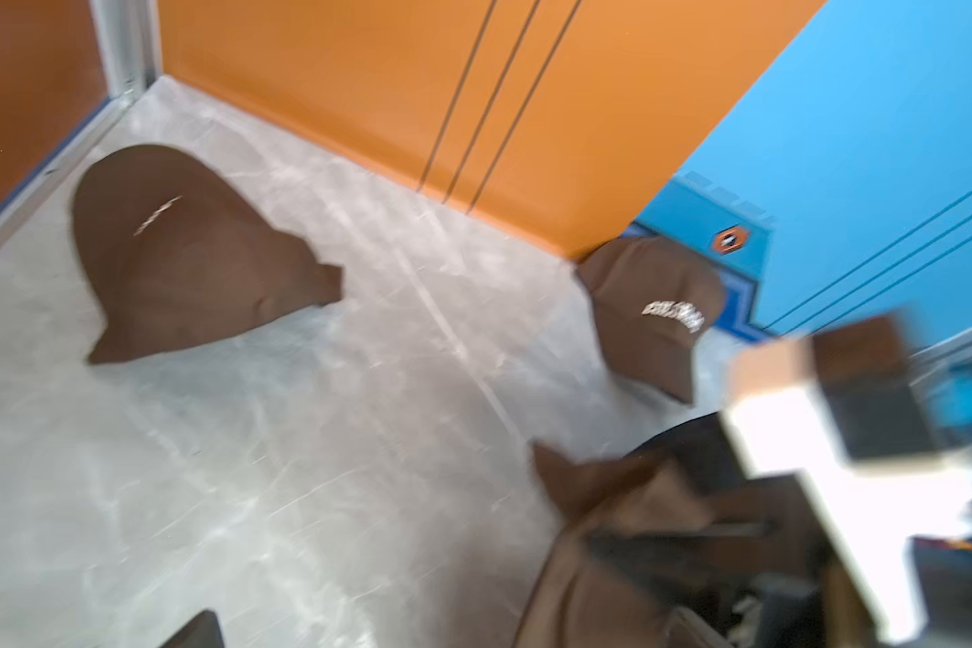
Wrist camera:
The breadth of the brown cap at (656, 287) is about 6 in.
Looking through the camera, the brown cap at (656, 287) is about 23 in away.
